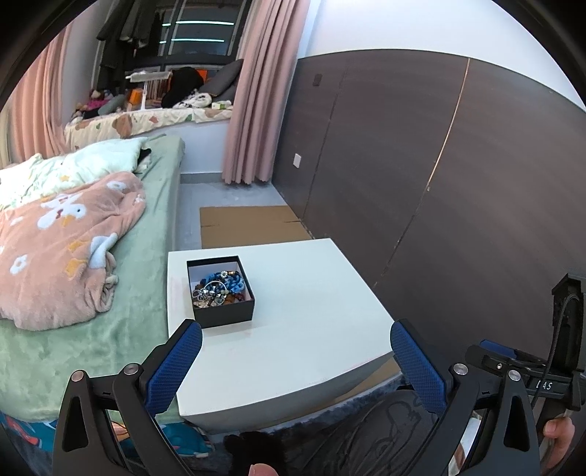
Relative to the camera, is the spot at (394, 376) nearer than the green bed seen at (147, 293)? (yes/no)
No.
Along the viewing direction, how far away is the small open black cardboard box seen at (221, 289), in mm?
383 mm.
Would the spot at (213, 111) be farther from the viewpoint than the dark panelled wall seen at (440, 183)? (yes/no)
Yes.
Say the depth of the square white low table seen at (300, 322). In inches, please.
15.8 in.
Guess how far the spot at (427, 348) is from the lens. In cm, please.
7.7 cm.
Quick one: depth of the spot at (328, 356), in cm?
35.2 cm.
